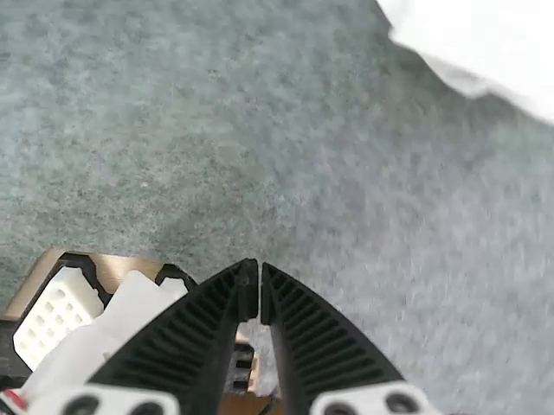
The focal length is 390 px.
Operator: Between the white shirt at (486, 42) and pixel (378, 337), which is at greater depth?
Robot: pixel (378, 337)
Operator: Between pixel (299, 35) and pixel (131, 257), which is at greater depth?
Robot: pixel (131, 257)
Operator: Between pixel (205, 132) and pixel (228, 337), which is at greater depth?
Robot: pixel (205, 132)
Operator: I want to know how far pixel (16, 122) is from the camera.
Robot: ~7.4 inches
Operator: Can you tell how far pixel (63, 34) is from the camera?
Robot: ~6.8 inches
